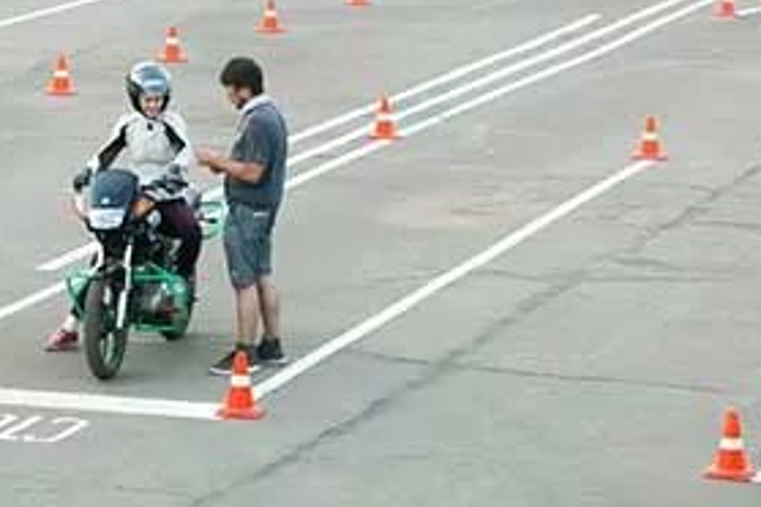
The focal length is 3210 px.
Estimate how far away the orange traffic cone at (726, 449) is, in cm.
1350.8
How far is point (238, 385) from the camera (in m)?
14.539
